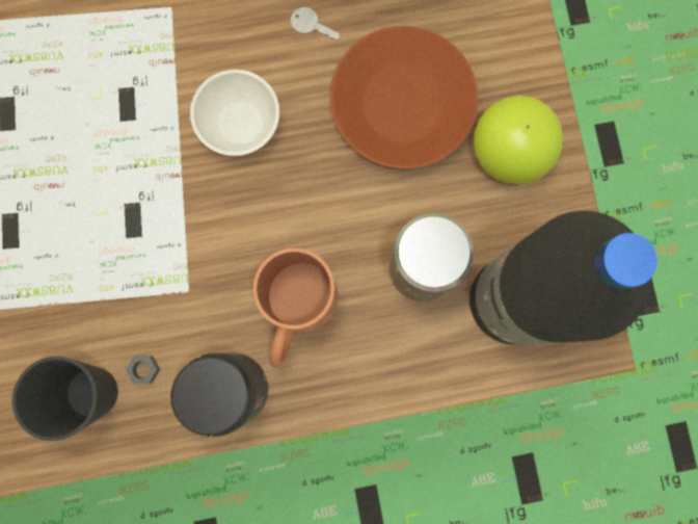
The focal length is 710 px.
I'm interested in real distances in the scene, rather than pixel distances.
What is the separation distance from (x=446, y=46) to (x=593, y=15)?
1.049 m

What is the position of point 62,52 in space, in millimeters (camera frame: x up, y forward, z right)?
(214, 737, -292)

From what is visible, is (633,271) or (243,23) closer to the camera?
(633,271)

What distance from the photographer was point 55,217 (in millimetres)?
716

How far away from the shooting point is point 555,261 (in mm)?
440

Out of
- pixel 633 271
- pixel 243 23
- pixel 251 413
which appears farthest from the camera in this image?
pixel 243 23

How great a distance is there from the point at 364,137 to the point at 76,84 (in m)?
0.299

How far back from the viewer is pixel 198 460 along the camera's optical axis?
1.478 m

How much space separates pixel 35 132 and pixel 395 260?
1.318 ft

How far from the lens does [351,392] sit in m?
0.688

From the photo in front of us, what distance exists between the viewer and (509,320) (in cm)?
54.8

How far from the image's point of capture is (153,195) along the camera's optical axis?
717mm

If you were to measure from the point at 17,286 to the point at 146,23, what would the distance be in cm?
29.6

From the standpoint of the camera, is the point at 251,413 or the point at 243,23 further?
the point at 243,23

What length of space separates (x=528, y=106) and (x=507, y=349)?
235 millimetres

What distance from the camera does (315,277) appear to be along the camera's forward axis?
699 millimetres

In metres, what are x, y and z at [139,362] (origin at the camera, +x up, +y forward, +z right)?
(-0.097, 0.692, -0.202)

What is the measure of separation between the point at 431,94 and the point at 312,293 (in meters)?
0.238

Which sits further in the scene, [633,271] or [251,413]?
[251,413]

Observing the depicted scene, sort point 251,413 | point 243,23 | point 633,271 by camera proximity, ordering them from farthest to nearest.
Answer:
point 243,23 > point 251,413 > point 633,271

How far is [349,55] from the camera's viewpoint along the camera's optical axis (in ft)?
2.324

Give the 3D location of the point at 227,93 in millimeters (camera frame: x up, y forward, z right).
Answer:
(170, 716, -121)

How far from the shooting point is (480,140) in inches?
26.10
